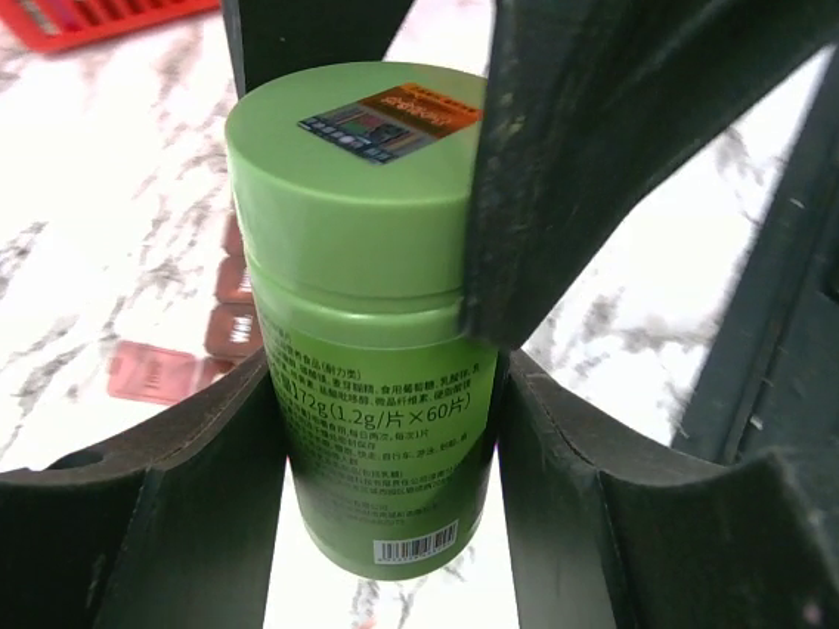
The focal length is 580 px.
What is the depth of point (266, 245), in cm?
8.2
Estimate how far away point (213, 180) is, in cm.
36.7
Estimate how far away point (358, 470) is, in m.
0.106
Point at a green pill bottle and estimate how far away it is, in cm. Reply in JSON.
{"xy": [352, 155], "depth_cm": 7.8}
